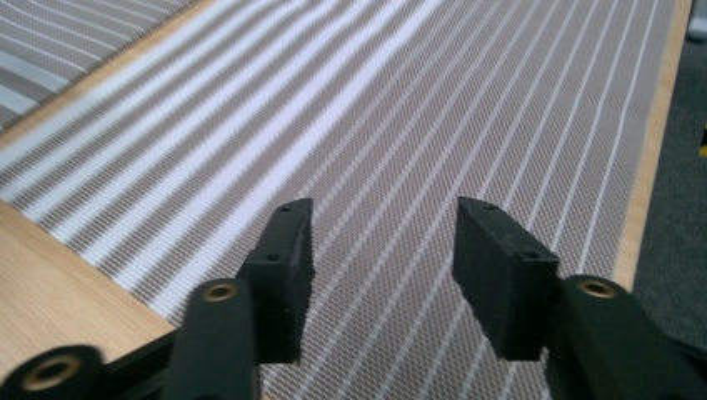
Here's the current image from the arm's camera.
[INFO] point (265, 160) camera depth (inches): 7.6
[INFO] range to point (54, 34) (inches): 10.1
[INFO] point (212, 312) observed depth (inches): 2.4
